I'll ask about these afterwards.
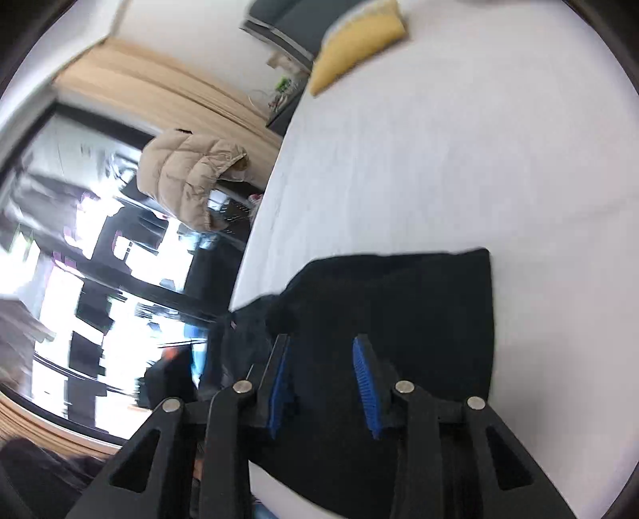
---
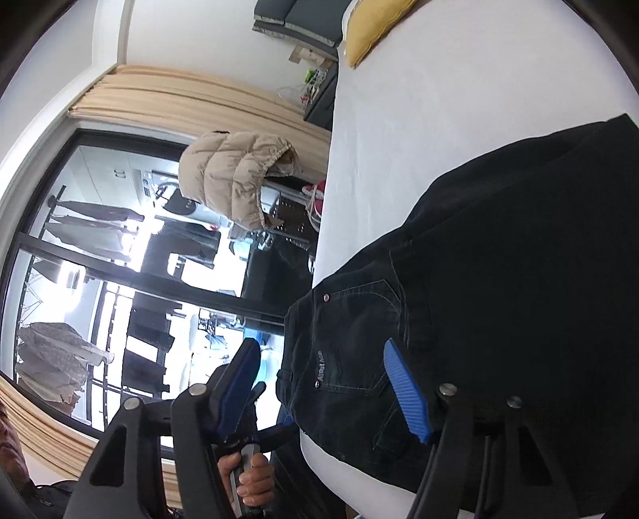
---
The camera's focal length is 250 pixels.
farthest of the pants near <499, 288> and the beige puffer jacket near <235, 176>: The beige puffer jacket
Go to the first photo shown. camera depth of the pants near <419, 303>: 7.8 inches
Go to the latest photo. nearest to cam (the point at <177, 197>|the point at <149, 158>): The point at <149, 158>
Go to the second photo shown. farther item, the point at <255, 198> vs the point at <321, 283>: The point at <255, 198>
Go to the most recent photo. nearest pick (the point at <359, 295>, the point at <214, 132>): The point at <359, 295>
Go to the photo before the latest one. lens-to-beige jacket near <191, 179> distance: 42.2 inches
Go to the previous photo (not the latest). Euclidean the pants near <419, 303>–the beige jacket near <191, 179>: 49.2 inches
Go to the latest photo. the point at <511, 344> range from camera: 4.3 inches
